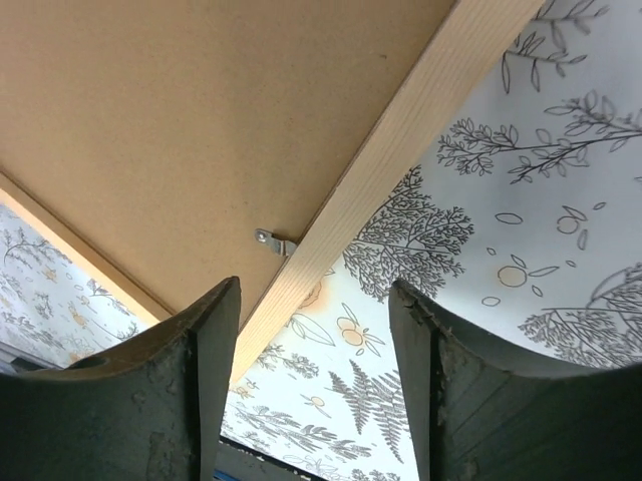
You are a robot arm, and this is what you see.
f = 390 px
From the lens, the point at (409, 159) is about 0.124m away.
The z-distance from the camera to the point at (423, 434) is 0.105m.
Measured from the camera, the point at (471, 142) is 0.120m away.
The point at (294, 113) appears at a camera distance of 0.141m.
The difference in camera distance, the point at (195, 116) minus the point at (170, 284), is -0.062m.
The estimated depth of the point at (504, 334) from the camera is 0.150m.
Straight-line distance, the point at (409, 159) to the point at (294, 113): 0.046m.
